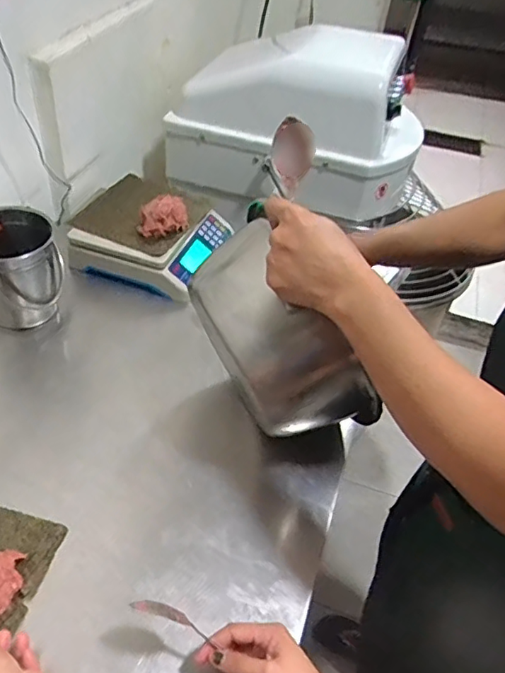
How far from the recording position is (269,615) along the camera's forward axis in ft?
1.75

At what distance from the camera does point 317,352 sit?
54.4cm

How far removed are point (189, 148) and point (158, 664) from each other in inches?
40.69

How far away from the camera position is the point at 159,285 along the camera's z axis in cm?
89.2

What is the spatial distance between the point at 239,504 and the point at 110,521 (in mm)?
150

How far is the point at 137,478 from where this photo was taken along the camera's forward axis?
63.6cm

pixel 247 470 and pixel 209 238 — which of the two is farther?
pixel 209 238

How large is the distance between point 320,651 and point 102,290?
103.1 centimetres

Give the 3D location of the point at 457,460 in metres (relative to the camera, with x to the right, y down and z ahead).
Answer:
(0.150, 0.094, 0.408)

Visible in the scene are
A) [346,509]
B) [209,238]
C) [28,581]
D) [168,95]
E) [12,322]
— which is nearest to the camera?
[28,581]

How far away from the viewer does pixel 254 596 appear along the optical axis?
0.55 metres

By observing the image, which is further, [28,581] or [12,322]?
[12,322]

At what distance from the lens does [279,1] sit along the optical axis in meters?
1.65

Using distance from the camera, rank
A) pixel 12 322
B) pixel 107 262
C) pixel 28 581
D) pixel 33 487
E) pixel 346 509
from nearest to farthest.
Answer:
pixel 28 581 → pixel 33 487 → pixel 12 322 → pixel 107 262 → pixel 346 509

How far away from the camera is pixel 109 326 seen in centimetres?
88.8

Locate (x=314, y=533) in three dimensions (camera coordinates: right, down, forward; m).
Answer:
(0.070, 0.226, 0.602)

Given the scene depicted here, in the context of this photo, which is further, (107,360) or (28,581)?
(107,360)

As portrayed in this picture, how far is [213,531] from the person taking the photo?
0.59 metres

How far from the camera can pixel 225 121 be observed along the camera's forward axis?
1.36 meters

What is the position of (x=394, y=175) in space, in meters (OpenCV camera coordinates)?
(0.280, -0.314, 1.174)

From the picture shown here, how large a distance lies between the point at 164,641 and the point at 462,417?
0.35 metres

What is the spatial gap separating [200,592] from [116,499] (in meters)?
0.15

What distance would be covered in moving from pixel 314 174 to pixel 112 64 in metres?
0.44
